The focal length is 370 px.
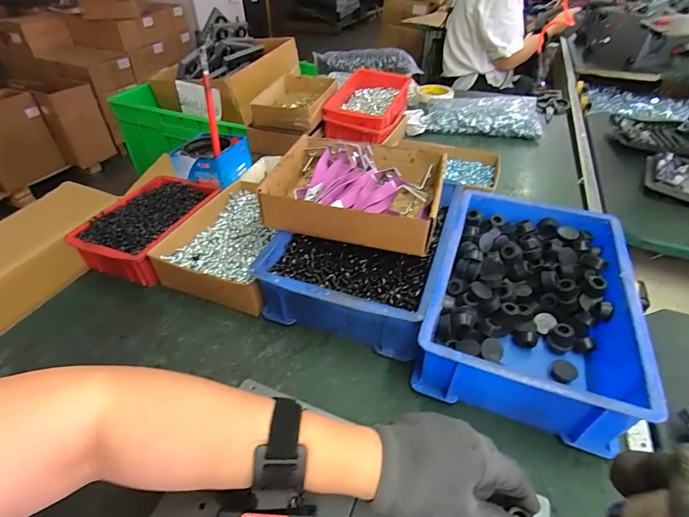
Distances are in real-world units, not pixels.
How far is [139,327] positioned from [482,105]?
0.939m

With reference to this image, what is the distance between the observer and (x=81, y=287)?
1.696 ft

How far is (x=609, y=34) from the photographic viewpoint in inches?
57.05

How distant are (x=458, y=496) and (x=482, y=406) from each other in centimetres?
13.6

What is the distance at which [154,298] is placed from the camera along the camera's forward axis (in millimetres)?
510

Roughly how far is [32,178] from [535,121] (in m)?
2.602

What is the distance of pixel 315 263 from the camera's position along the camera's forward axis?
48.1cm

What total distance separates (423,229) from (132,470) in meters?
0.328

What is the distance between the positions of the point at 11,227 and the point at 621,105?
1.876 meters

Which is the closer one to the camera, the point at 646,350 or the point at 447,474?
the point at 447,474

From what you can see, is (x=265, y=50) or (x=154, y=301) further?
(x=265, y=50)

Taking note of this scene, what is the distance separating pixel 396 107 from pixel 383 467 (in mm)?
723

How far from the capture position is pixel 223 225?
58.2 centimetres

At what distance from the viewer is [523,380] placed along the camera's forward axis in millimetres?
321

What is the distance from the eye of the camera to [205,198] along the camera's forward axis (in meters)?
0.582

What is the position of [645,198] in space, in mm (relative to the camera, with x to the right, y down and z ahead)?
(562, -113, 697)

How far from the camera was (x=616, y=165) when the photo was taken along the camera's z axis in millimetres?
793

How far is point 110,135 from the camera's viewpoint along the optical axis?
7.555ft

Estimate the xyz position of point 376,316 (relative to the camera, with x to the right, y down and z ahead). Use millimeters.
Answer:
(34, 61, 388)

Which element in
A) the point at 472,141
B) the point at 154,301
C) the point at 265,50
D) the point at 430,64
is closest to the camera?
the point at 154,301

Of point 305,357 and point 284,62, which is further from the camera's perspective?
point 284,62

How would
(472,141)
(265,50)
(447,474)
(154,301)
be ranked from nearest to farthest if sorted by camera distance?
(447,474) → (154,301) → (472,141) → (265,50)

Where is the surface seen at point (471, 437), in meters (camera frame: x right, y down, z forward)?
(0.097, 0.136, 0.285)
